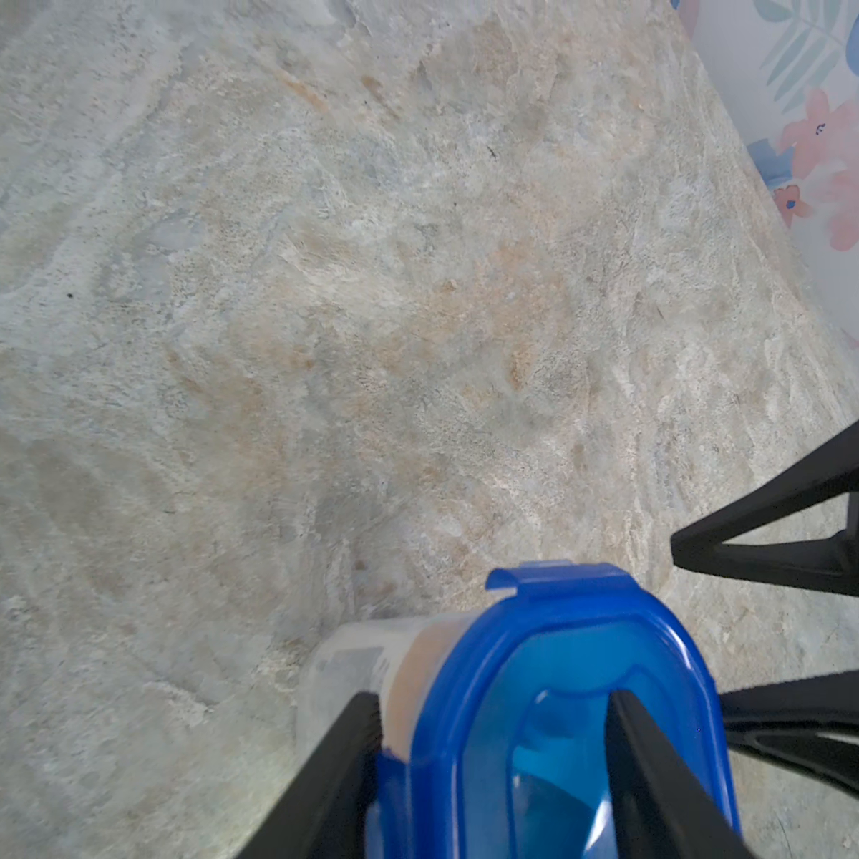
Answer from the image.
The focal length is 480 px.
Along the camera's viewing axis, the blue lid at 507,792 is 0.088 meters out.
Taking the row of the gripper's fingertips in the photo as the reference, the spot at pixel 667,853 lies below it.
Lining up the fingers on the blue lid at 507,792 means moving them 0.002 meters right and 0.006 meters down.
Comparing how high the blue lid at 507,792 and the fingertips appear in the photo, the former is lower.
